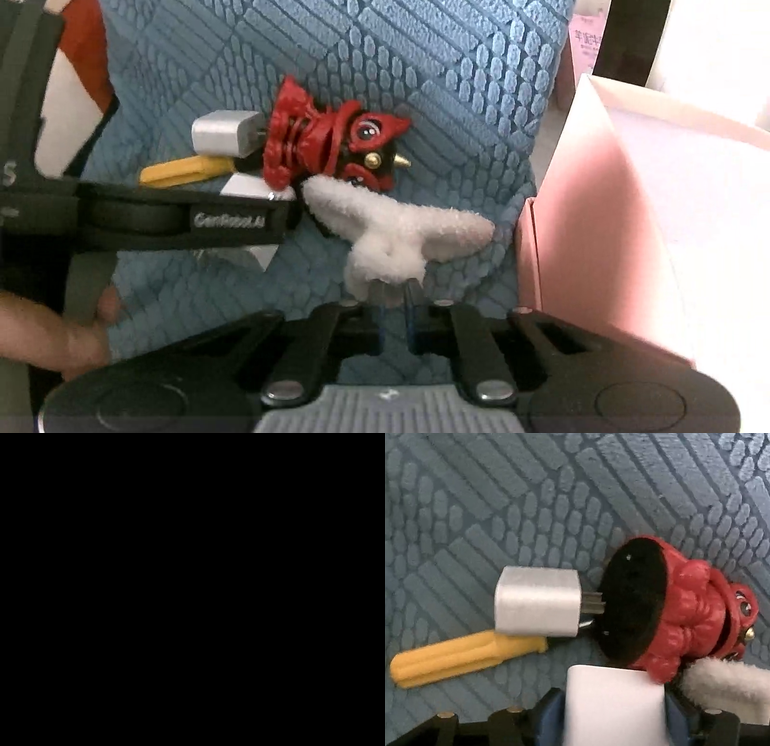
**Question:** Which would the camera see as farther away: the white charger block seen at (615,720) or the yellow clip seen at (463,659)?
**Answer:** I think the yellow clip.

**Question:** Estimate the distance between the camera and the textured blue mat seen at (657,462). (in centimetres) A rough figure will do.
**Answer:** Somewhere near 13 centimetres.

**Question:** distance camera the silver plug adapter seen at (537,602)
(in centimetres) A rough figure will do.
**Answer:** Around 14 centimetres.

